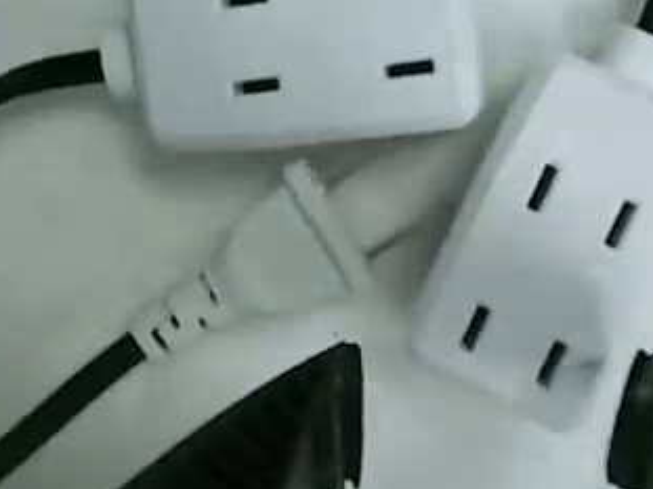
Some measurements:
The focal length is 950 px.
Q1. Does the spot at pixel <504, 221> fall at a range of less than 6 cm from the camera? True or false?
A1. false

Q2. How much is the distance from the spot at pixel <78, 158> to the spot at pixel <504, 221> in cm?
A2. 7.8

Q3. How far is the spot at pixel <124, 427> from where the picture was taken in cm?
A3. 18.2

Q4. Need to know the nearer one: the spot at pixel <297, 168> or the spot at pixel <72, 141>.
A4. spot at pixel <297, 168>

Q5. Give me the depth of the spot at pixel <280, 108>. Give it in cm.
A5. 13.7

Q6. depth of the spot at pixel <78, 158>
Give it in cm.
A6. 17.0

